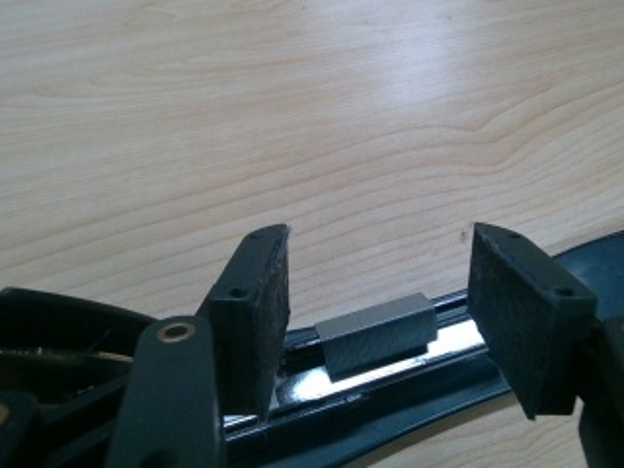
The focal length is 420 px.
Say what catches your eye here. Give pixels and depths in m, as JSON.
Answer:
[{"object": "small grey block", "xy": [375, 332], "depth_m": 0.120}]

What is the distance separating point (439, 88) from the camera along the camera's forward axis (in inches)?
9.39

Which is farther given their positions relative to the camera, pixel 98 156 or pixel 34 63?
pixel 34 63

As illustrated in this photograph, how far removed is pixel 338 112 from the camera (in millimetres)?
231

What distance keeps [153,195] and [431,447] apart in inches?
6.36

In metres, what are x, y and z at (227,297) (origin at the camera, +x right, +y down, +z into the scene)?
(-0.014, 0.011, 0.074)

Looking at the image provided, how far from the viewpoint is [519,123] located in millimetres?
222

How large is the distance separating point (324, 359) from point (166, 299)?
8.7 centimetres

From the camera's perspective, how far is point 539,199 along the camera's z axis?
196 millimetres

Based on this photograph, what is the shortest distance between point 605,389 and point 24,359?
0.329 feet

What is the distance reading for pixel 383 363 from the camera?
0.120 m

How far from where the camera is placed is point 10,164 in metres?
0.220

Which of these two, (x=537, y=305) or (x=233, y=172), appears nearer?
(x=537, y=305)

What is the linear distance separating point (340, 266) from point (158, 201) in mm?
92

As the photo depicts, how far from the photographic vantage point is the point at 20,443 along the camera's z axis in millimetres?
52

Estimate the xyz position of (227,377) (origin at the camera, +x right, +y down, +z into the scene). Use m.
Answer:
(-0.015, 0.026, 0.076)

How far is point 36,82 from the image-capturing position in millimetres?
252

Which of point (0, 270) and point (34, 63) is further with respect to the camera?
point (34, 63)
